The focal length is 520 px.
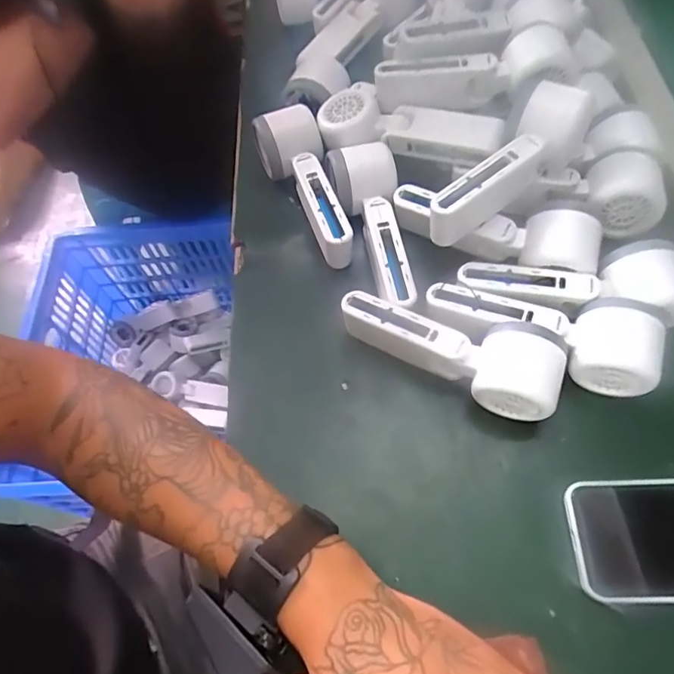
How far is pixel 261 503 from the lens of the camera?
0.985 feet

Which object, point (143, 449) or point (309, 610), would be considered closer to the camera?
point (309, 610)

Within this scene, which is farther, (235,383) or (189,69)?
(189,69)

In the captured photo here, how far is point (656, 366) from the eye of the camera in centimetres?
34.9

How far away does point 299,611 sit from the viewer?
267 millimetres

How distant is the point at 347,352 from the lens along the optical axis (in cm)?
41.6

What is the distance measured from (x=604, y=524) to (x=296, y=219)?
34.3cm

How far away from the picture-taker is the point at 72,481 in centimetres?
32.8

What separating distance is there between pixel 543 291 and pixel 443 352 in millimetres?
91

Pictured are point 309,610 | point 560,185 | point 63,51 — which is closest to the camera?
point 309,610

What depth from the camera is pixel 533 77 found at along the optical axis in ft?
1.323

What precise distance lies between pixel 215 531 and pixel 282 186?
1.023ft

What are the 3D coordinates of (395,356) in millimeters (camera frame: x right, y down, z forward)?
(46, 15, 399)

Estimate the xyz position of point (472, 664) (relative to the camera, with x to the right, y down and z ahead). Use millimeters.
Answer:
(66, 159, 250)

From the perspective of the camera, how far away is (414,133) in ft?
1.459

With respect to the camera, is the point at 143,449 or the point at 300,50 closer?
the point at 143,449

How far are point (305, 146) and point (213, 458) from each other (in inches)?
11.16

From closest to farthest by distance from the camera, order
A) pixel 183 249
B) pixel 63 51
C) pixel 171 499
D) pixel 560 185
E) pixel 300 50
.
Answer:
1. pixel 171 499
2. pixel 560 185
3. pixel 300 50
4. pixel 63 51
5. pixel 183 249

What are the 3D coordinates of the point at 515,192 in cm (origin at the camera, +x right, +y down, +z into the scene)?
(13.7, -11.2, 39.8)

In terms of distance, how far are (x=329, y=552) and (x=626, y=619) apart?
7.63 inches

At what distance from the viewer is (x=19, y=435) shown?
12.15 inches

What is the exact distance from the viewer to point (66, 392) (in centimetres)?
32.4

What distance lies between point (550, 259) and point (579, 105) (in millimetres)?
123
